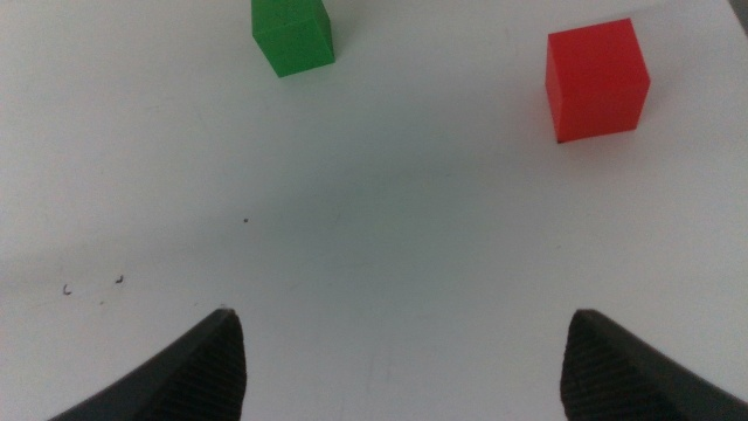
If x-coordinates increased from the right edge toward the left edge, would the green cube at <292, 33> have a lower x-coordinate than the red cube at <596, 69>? no
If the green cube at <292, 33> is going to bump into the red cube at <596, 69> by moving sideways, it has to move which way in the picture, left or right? right
